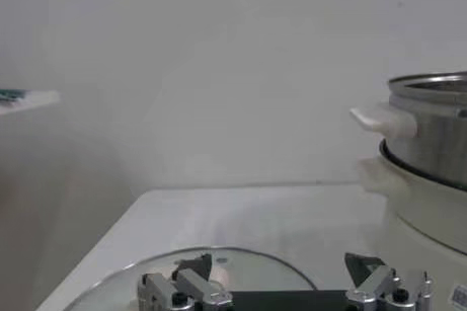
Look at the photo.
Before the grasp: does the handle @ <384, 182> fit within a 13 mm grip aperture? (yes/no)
no

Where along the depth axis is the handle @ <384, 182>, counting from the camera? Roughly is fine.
The handle @ <384, 182> appears at a camera distance of 317 mm.

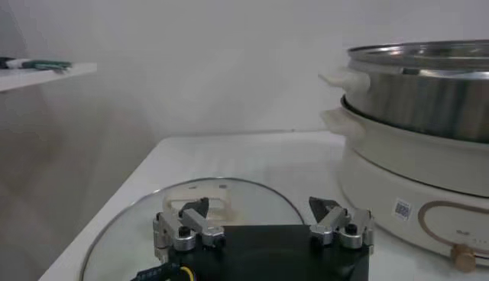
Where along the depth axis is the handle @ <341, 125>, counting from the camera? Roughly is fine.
The handle @ <341, 125> appears at a camera distance of 322 mm.

